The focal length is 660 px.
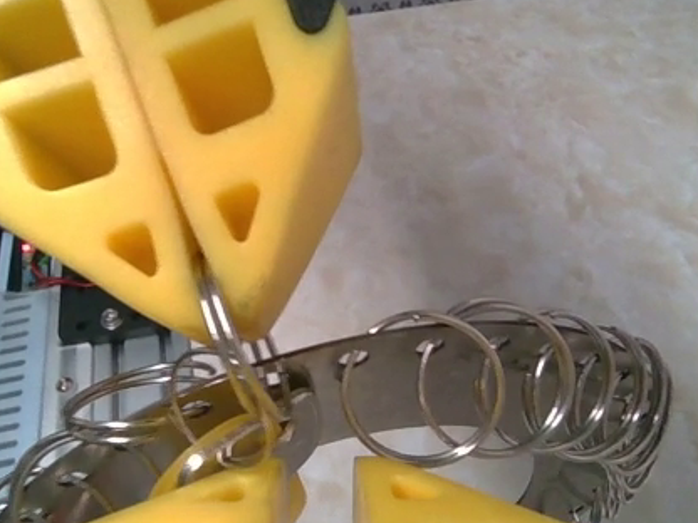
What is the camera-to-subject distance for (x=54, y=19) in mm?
73

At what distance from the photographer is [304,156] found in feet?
0.24

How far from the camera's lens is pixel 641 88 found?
1.926 ft

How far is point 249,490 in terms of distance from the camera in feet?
0.26

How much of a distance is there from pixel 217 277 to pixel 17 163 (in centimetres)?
2.5

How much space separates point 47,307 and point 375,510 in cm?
40.8

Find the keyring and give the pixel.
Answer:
(490,364)

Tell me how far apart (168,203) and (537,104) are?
0.55 meters

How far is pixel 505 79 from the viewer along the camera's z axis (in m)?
0.60

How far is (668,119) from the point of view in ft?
1.83

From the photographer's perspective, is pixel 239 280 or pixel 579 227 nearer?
pixel 239 280

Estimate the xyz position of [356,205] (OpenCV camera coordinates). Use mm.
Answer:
(5, -42, 492)

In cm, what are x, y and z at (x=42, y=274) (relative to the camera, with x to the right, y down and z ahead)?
(-20.9, 0.9, 43.9)

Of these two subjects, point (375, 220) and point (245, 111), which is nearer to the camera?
point (245, 111)

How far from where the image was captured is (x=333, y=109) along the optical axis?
0.07 metres

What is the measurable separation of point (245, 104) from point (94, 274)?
27 millimetres

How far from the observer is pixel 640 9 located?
26.53 inches
